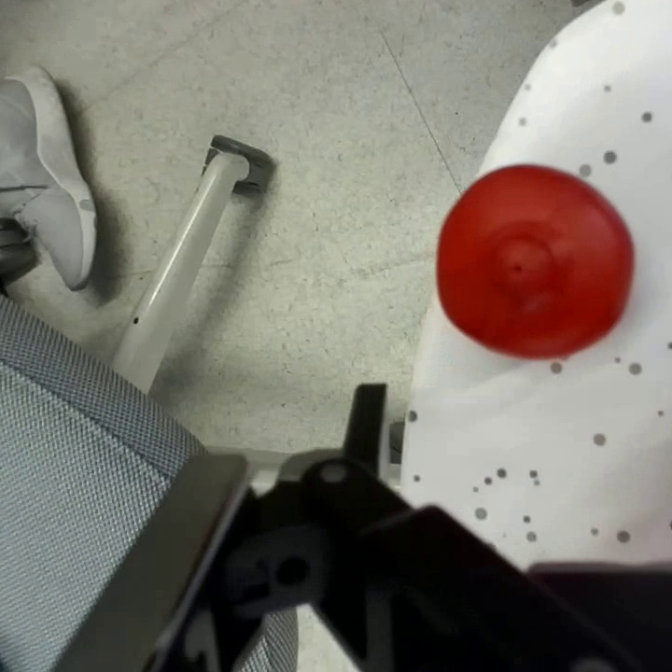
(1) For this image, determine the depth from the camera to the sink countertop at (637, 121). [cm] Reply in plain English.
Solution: Measured from the camera, the sink countertop at (637, 121) is 16.2 cm away.
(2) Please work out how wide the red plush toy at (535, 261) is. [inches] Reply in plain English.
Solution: In reality, the red plush toy at (535, 261) is 1.6 in wide.
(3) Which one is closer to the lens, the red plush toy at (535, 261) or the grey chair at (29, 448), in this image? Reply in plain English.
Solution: Between the red plush toy at (535, 261) and the grey chair at (29, 448), the one closer to the camera is the red plush toy.
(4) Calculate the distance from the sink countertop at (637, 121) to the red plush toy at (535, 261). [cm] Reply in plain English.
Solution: Taking depth into account, the sink countertop at (637, 121) and the red plush toy at (535, 261) are 5.0 cm apart.
